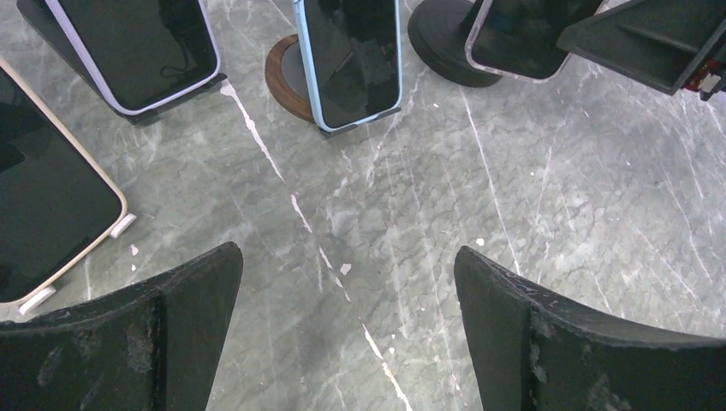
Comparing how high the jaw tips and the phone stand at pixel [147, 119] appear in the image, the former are lower.
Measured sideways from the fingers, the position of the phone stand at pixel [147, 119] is 0.142m to the left.
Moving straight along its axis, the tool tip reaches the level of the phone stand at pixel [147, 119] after 0.124m.
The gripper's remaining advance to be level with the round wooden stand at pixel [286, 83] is 0.175m.
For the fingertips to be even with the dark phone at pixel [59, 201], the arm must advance 0.034m.
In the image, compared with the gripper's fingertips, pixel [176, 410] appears lower.
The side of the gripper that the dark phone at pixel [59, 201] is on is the left.
